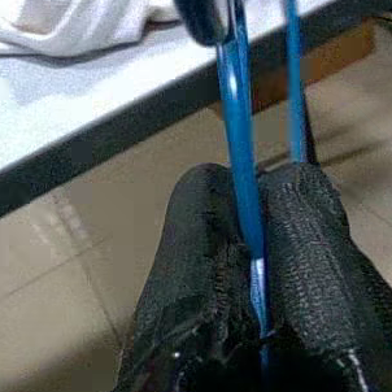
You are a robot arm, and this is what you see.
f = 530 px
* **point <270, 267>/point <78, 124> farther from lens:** point <78, 124>
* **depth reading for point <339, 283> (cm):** 6.2
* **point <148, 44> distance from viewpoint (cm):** 20.0
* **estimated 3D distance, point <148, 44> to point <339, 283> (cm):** 15.8
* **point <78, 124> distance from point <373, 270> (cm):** 13.0
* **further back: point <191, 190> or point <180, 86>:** point <180, 86>
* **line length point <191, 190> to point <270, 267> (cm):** 2.1
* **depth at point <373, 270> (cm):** 6.7
